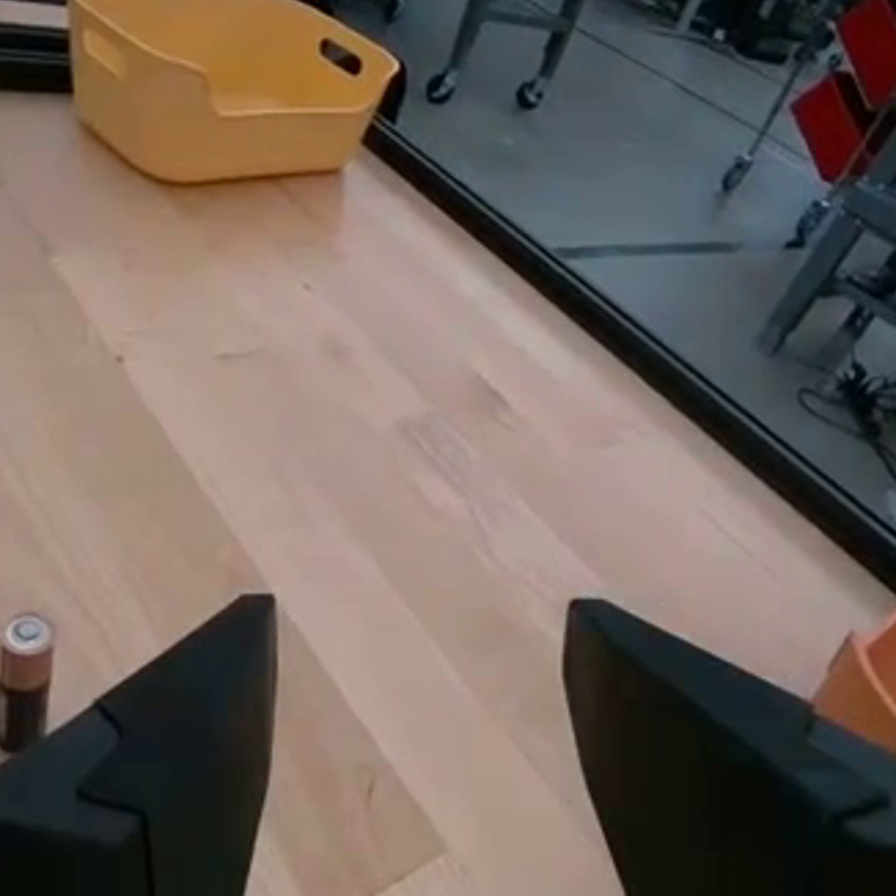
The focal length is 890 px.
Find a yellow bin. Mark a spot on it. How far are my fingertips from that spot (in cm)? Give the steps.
Where the fingertips would meet: at (429, 626), depth ≈ 10.9 cm
Yellow bin: at (267, 86), depth ≈ 67.5 cm
Forward = object depth − fingertip depth = 67.5 − 10.9 = 56.6 cm
Right of the fingertips ≈ -6.8 cm
Down from the fingertips ≈ -31.3 cm
Straight-line distance = √(forward² + right² + down²) = √(56.6² + (-6.8)² + (-31.3)²) = 65.0 cm
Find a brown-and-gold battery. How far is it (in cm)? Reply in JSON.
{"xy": [28, 636], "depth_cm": 22.7}
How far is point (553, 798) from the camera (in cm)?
29.4
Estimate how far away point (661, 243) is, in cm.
318.4
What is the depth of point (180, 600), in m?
0.313
